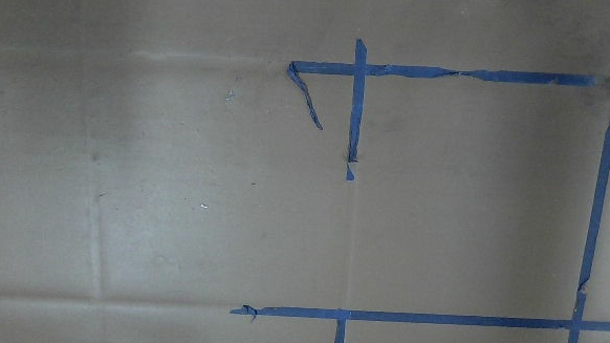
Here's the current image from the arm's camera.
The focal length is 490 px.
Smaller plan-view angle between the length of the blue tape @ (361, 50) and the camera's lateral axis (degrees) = 87
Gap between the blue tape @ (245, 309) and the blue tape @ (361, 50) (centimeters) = 14.9
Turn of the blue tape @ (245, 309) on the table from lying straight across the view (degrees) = 2
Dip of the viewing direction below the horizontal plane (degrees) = 81
